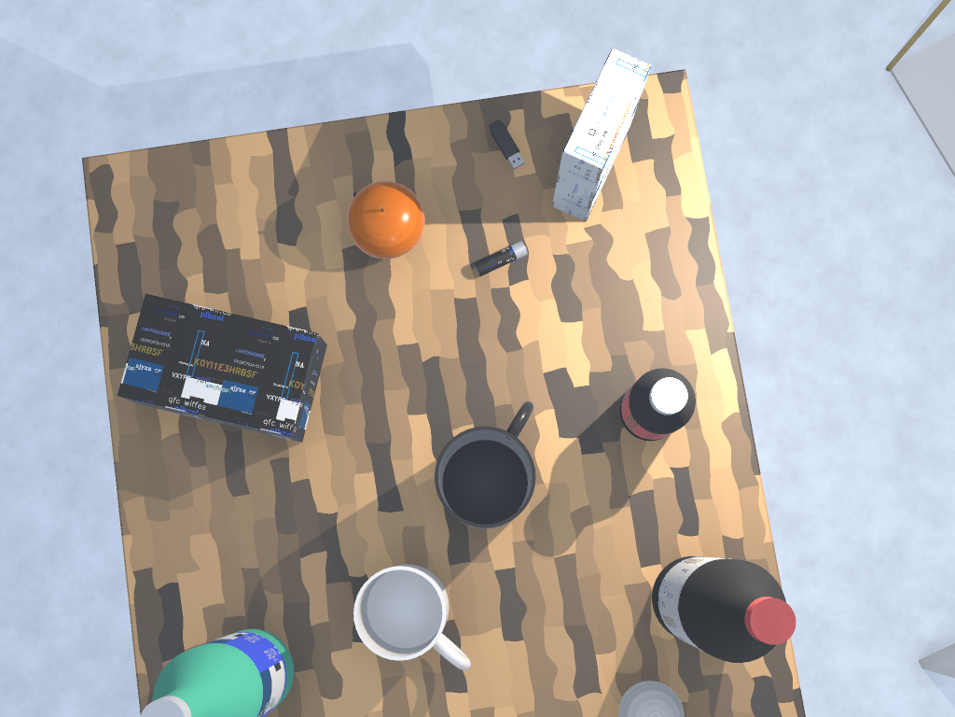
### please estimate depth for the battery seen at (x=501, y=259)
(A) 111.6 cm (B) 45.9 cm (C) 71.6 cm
(A)

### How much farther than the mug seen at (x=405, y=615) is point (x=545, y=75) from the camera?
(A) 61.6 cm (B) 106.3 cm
(B)

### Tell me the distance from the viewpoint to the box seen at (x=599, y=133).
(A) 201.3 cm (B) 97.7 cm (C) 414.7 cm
(B)

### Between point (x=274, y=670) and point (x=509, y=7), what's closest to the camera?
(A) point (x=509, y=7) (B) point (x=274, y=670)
(B)

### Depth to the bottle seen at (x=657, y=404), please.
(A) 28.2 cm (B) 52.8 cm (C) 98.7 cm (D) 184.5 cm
(C)

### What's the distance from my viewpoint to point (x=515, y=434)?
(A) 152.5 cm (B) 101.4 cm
(B)

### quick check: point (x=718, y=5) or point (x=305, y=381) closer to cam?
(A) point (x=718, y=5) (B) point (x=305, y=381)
(B)

